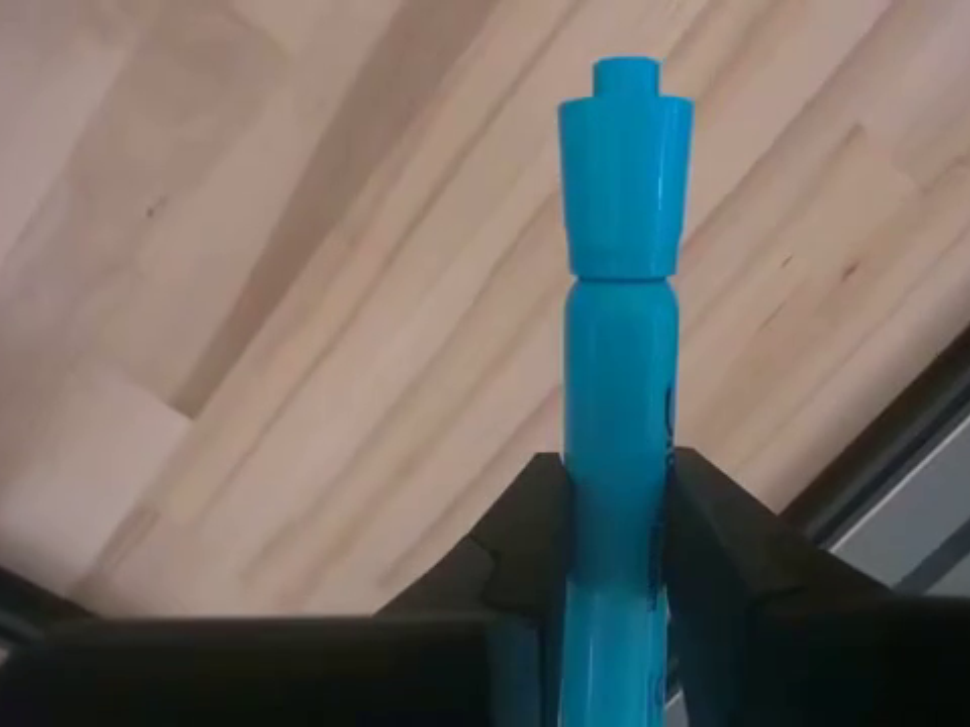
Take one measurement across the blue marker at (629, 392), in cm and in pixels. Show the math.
True size ≈ 1.5 cm
Edge pixels: (566, 392), (673, 392)
Apparent size = 673 - 566 = 107 px
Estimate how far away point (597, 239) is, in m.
0.087
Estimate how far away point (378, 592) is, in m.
0.326
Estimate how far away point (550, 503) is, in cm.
8.3
